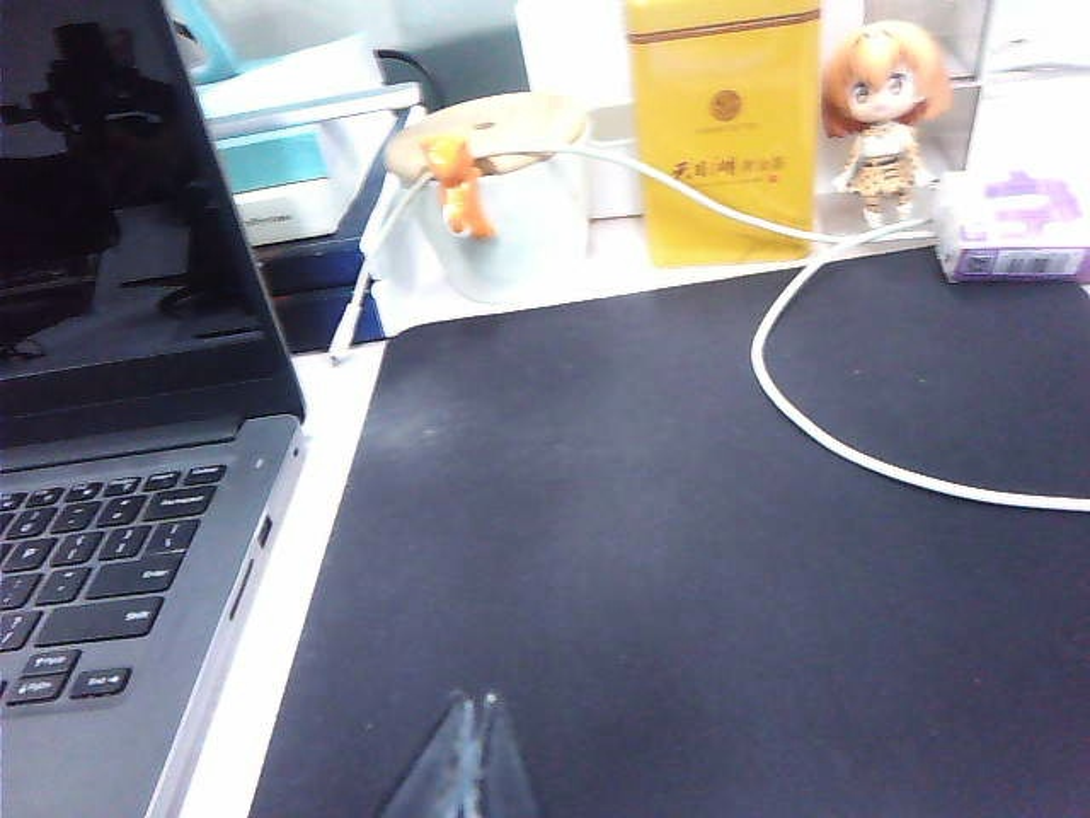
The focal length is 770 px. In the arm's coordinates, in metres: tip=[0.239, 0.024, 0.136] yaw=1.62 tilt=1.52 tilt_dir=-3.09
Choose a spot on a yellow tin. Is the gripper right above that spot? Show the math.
Yellow tin: at (726, 128)
Where the gripper would land: below the image
Offset right in the image ≈ 0.081 m
Offset up in the image ≈ 0.318 m
Image right, in the arm's axes = (cos(yaw), sin(yaw)) = (cos(1.62), sin(1.62)) = (-0.049, 0.999)
Image up, in the arm's axes = (-sin(yaw), cos(yaw)) = (-0.999, -0.049)
Move = offset right * image right + offset up * image up = 0.081 * (-0.049, 0.999) + 0.318 * (-0.999, -0.049) = (-0.322, 0.065) m
Goal = tip + move = (0.239, 0.024) + (-0.322, 0.065) = (-0.083, 0.089) m
Distance to move = sqrt((-0.322)^2 + 0.065^2) = 0.328 m
Lined up (within 0.02 m)? 0.328 >= 0.02, so no
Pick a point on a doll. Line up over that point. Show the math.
Doll: at (876, 111)
Where the gripper would land: below the image
Offset right in the image ≈ 0.150 m
Offset up in the image ≈ 0.322 m
Image right, in the arm's axes = (cos(yaw), sin(yaw)) = (cos(1.62), sin(1.62)) = (-0.049, 0.999)
Image up, in the arm's axes = (-sin(yaw), cos(yaw)) = (-0.999, -0.049)
Move = offset right * image right + offset up * image up = 0.150 * (-0.049, 0.999) + 0.322 * (-0.999, -0.049) = (-0.329, 0.134) m
Goal = tip + move = (0.239, 0.024) + (-0.329, 0.134) = (-0.090, 0.158) m
Distance to move = sqrt((-0.329)^2 + 0.134^2) = 0.355 m
Lined up already (within 0.02 m)? 0.355 >= 0.02, so no
